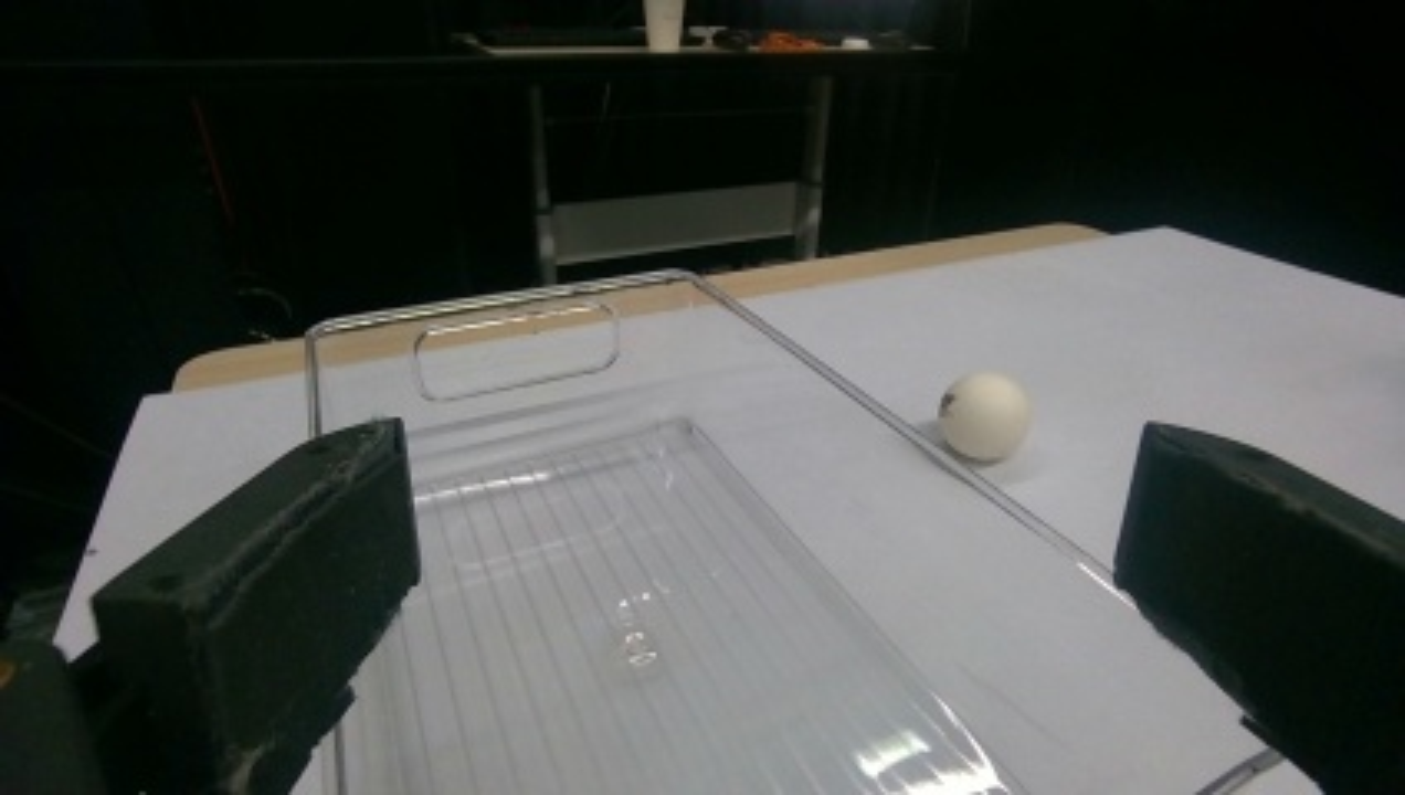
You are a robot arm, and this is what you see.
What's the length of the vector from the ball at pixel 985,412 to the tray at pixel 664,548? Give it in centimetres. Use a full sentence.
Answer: The vector from the ball at pixel 985,412 to the tray at pixel 664,548 has a length of 15.5 cm.
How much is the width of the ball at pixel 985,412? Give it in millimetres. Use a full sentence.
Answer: The span of the ball at pixel 985,412 from edge to edge is 40 mm.
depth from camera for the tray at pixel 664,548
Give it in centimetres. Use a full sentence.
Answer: From the viewpoint of this photo, the tray at pixel 664,548 is 28.7 cm away.
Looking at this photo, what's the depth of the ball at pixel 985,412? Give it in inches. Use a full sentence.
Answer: From where the picture was taken, the ball at pixel 985,412 is about 12.6 in away.
